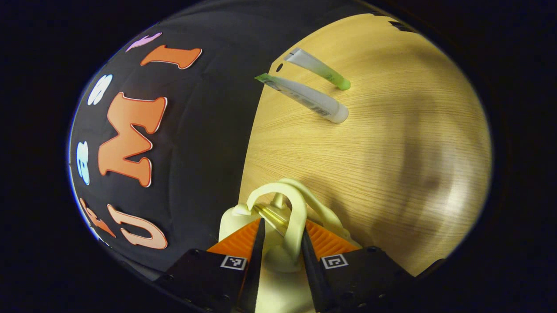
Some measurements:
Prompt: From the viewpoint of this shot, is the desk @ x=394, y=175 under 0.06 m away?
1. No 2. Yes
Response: 1

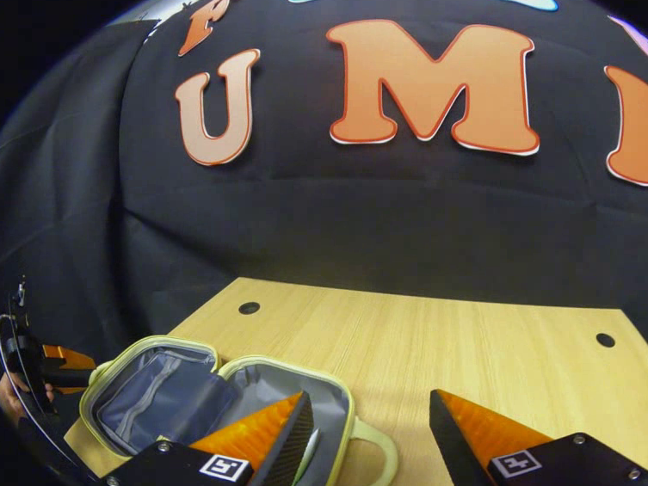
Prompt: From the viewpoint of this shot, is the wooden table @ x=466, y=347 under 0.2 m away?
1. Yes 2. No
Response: 2

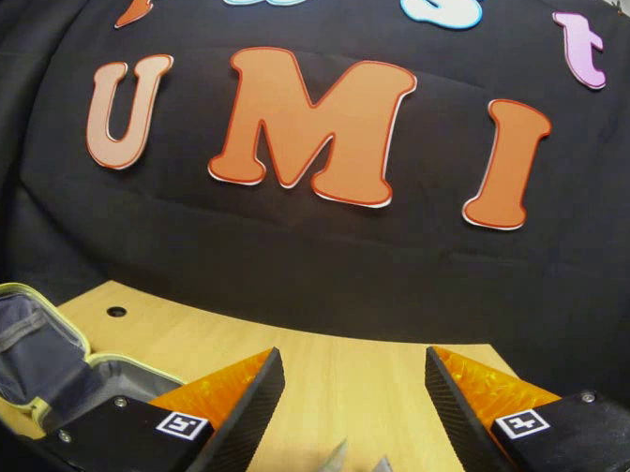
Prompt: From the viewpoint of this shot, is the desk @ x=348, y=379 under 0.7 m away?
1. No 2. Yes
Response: 2

